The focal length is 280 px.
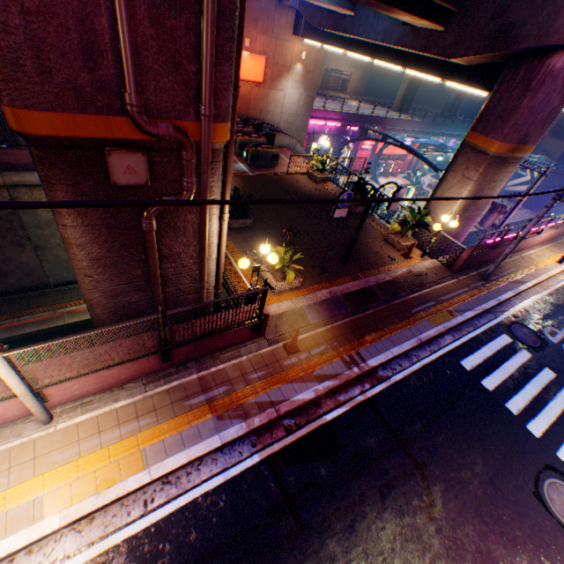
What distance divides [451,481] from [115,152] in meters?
9.56

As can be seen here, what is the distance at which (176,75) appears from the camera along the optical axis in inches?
171

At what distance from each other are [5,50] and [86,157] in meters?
1.38

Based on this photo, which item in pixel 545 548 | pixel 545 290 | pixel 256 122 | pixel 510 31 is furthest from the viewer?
pixel 256 122

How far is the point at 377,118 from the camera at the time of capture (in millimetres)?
34156

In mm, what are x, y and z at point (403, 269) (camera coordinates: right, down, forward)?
(5099, -538, 11867)

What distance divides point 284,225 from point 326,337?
236 inches

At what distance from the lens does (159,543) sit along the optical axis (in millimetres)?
4797

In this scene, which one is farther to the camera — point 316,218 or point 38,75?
point 316,218

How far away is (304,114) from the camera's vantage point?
24484 mm

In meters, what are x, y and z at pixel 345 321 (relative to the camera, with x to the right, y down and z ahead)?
(2.07, 1.29, 9.27)

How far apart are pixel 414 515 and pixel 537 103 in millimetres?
13305

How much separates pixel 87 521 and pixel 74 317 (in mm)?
11957

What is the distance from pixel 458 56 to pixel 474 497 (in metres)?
14.2

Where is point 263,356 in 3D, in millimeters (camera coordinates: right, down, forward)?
(-515, 2023, 7660)

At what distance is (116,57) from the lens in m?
3.88

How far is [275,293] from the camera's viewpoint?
9.30 m

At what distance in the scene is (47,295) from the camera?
581 inches

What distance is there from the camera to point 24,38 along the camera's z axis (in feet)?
11.1

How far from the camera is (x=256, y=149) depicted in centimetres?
1602

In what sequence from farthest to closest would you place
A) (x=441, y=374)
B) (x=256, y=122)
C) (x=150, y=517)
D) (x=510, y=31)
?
(x=256, y=122), (x=510, y=31), (x=441, y=374), (x=150, y=517)

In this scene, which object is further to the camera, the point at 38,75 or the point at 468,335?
the point at 468,335

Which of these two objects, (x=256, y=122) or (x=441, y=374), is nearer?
(x=441, y=374)
